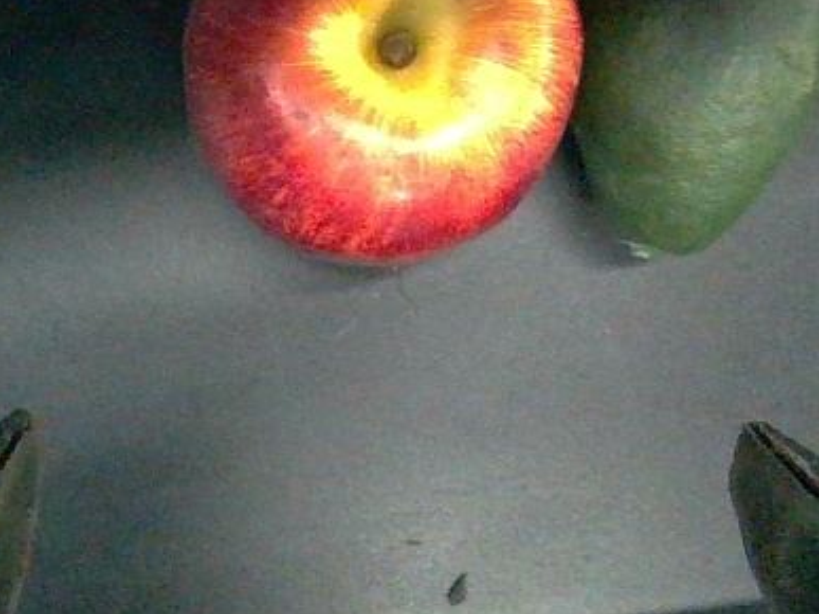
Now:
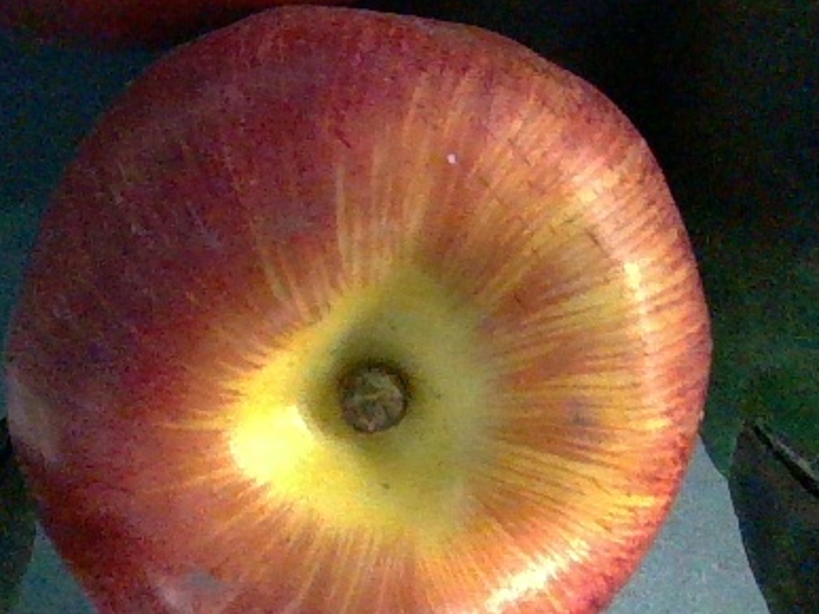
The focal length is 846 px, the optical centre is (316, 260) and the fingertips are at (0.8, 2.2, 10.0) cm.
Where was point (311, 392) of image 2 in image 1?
[364, 40]
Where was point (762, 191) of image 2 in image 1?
out of view
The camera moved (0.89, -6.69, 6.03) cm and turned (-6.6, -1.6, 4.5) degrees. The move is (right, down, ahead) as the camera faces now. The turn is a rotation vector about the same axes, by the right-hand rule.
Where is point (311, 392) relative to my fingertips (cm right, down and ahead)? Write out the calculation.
In image 1: (364, 40)
Lens distortion: small
Corrected for the turn = (364, 40) rotated by (6.6, 1.6, -4.5) degrees = (368, -72)
Parallax in y = -72 - 392 = -464 px
Pixels from centre = -72 - 260 = -332 px
Depth = (focal length × move down - pixels from centre × move ahead) / parallax = (846 × (-6.69) - (-332) × 6.03) / (-464) = (-5659.74 - (-2001.96)) / (-464) = -3657.78 / (-464) = 7.9 cm
Right of the camera = (x - centre x) × depth / focal length = (311 - 316) × 7.9 / 846 = 0.0 cm
Down from the camera = (y - centre y) × depth / focal length = (392 - 260) × 7.9 / 846 = 1.2 cm
Offset = (right, down, depth) - fingertips = (0.0, 1.2, 7.9) - (0.8, 2.2, 10.0) = (-0.8, -1.0, -2.1) cm
Between the fingers? no
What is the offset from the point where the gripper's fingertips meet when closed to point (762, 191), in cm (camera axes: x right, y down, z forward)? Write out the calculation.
In image 1: out of view, so can't triangulate
Depth ≈ 9.2 cm
Right of the camera = (x - centre x) × depth / focal length = (762 - 316) × 9.2 / 846 = 4.9 cm
Down from the camera = (y - centre y) × depth / focal length = (191 - 260) × 9.2 / 846 = -0.8 cm
Offset = (right, down, depth) - fingertips = (4.9, -0.8, 9.2) - (0.8, 2.2, 10.0) = (4.1, -3.0, -0.8) cm
Between the fingers? no
